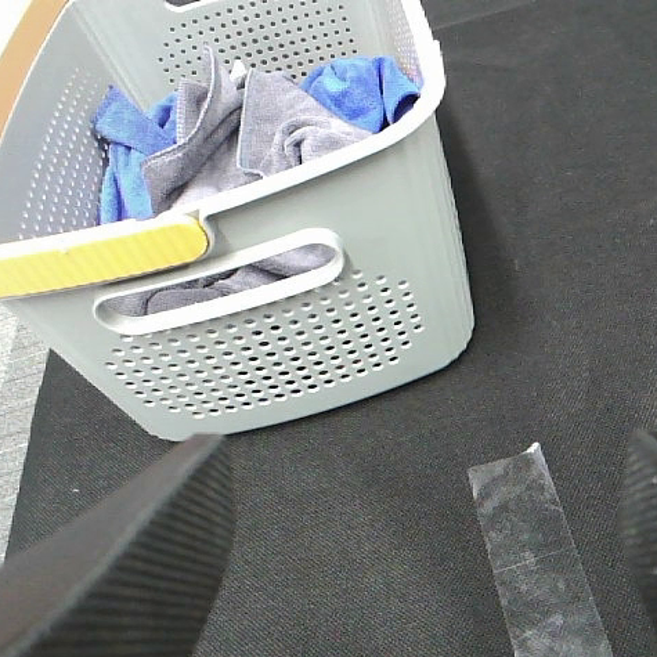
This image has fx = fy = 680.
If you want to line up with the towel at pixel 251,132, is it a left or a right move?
I'm going with left.

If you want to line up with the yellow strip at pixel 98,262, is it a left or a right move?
I'm going with left.

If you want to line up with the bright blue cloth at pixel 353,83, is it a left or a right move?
I'm going with left.

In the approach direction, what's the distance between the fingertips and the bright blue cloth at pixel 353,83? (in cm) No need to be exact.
44 cm or so.

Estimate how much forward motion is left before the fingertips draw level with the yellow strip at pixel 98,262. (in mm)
184 mm or so.

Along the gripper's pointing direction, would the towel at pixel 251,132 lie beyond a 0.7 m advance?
nope

